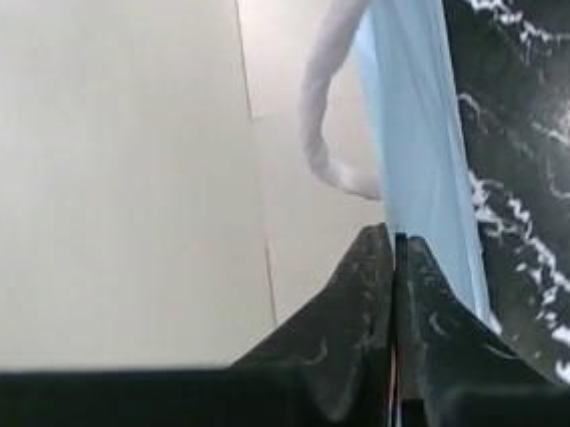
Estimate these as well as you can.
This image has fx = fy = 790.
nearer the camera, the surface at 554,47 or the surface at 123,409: The surface at 123,409
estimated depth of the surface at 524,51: 39.3 cm
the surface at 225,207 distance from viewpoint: 38.0 cm
